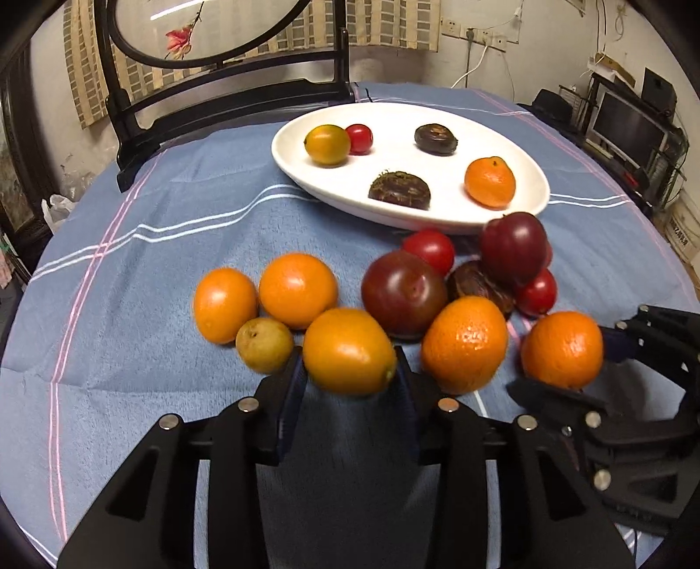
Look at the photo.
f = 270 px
- depth reading for the surface at (323,144) (cm): 20
- more remote of the surface at (306,262) and the smooth orange kumquat at (347,350): surface at (306,262)
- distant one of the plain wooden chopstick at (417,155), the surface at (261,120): not in frame
